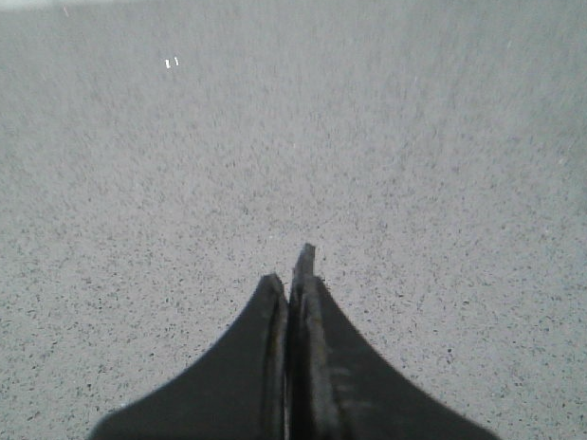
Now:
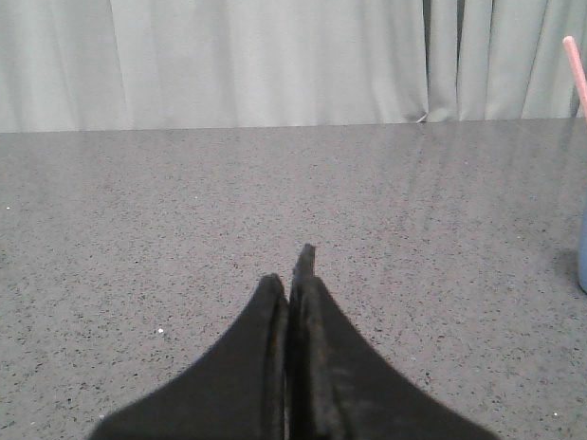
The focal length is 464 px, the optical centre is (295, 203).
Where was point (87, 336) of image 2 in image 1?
[98, 306]
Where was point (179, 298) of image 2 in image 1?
[188, 256]
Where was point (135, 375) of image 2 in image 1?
[151, 356]
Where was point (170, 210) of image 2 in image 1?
[169, 134]
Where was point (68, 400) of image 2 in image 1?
[88, 386]
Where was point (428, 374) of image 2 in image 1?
[450, 350]
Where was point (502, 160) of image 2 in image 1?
[549, 45]
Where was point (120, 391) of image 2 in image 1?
[139, 374]
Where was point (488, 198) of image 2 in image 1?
[529, 105]
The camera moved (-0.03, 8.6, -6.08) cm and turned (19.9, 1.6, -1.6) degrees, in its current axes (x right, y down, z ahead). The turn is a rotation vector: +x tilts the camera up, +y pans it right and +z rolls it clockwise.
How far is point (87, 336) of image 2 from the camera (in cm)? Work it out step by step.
Match in image 1: (98, 306)
Lens distortion: small
Without the rotation = (98, 306) rotated by (-19.9, -1.6, 1.6) degrees = (45, 493)
Parallax in y = 493 - 336 = 157 px
Pixels from centre = 493 - 203 = 290 px
Depth = (focal length × move down - pixels from centre × move ahead) / parallax = (464 × 8.6 - 290 × (-6.08)) / 157 = (3990.4 - (-1763.2)) / 157 = 5753.6 / 157 = 36.6 cm
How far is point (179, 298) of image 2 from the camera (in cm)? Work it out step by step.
Match in image 1: (188, 256)
Lens distortion: small
Without the rotation = (188, 256) rotated by (-19.9, -1.6, 1.6) degrees = (158, 431)
Parallax in y = 431 - 298 = 133 px
Pixels from centre = 431 - 203 = 228 px
Depth = (focal length × move down - pixels from centre × move ahead) / parallax = (464 × 8.6 - 228 × (-6.08)) / 133 = (3990.4 - (-1386.24)) / 133 = 5376.64 / 133 = 40.4 cm
